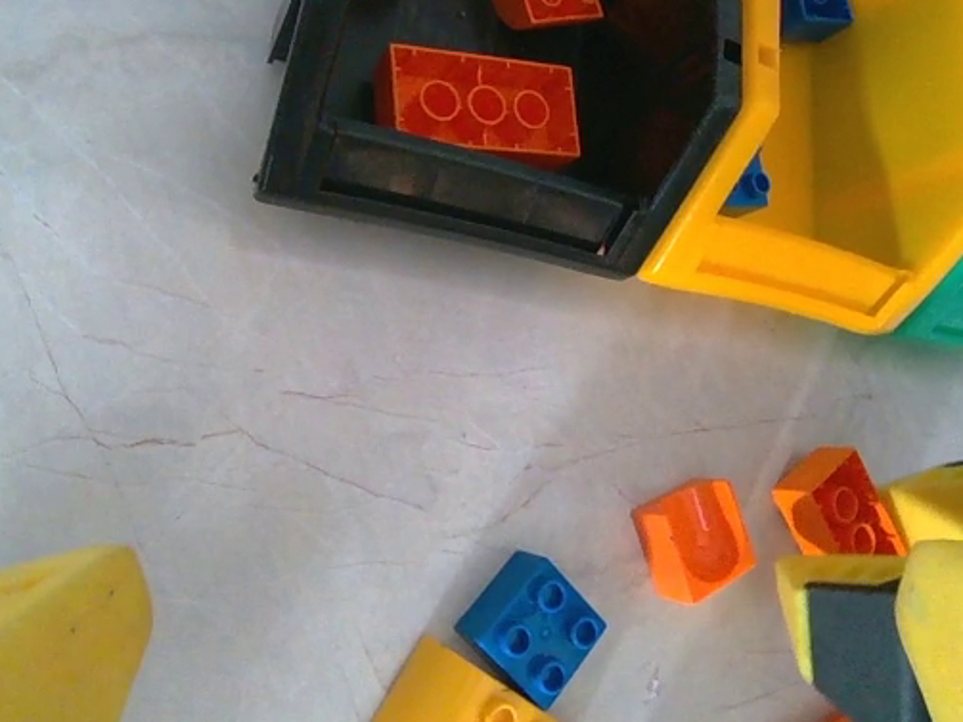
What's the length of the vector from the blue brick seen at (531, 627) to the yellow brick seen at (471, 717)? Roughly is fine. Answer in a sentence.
The distance of the blue brick seen at (531, 627) from the yellow brick seen at (471, 717) is about 1 inch.

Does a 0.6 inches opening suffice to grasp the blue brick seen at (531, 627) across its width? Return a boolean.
False

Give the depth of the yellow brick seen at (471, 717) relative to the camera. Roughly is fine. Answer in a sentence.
Relative to the camera, the yellow brick seen at (471, 717) sits at a depth of 8 inches.

